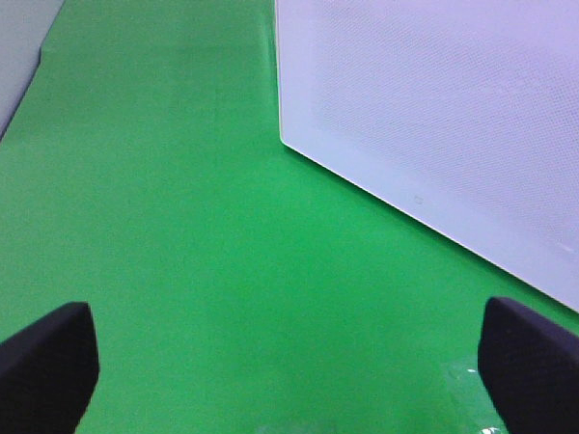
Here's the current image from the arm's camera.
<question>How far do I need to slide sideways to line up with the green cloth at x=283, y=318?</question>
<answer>0.003 m left.</answer>
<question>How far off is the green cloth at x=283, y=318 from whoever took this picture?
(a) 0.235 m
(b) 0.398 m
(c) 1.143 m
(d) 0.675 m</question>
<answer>b</answer>
